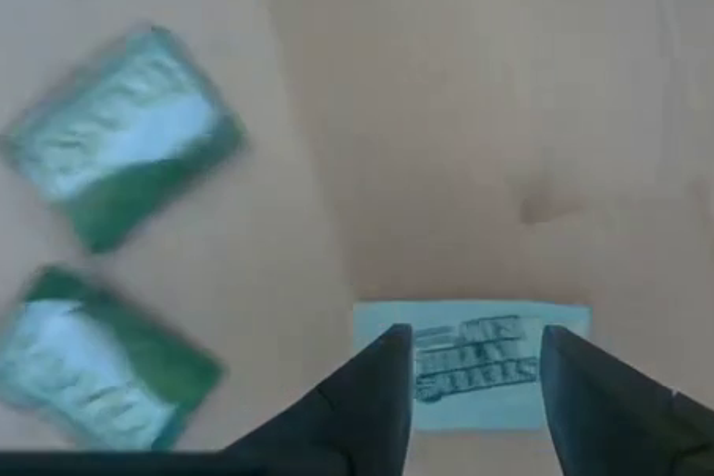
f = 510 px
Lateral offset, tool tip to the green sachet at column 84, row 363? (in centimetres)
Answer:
left by 9.8
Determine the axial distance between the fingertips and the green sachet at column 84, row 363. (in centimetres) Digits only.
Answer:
1.6
